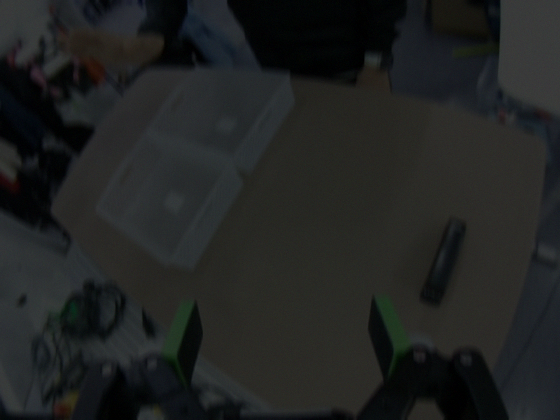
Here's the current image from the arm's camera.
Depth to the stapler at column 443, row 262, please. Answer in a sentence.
The stapler at column 443, row 262 appears at a camera distance of 37.5 cm.
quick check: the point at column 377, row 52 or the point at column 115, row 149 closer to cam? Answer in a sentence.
Between the point at column 377, row 52 and the point at column 115, row 149, the one closer to the camera is the point at column 377, row 52.
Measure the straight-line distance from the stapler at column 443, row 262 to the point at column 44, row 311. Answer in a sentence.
Going straight from the stapler at column 443, row 262 to the point at column 44, row 311 covers 101.6 cm.
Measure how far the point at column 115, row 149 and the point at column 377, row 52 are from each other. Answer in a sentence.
The direct distance between the point at column 115, row 149 and the point at column 377, row 52 works out to 74.7 cm.
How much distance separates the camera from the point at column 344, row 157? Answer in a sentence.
From the viewpoint of this photo, the point at column 344, row 157 is 55.1 cm away.
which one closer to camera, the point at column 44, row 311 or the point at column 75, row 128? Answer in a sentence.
Out of the point at column 44, row 311 and the point at column 75, row 128, closest to the camera is the point at column 44, row 311.
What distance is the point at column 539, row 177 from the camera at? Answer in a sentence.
In camera coordinates, the point at column 539, row 177 has a depth of 40.5 cm.
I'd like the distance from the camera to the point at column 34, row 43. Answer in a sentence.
The depth of the point at column 34, row 43 is 42.5 cm.
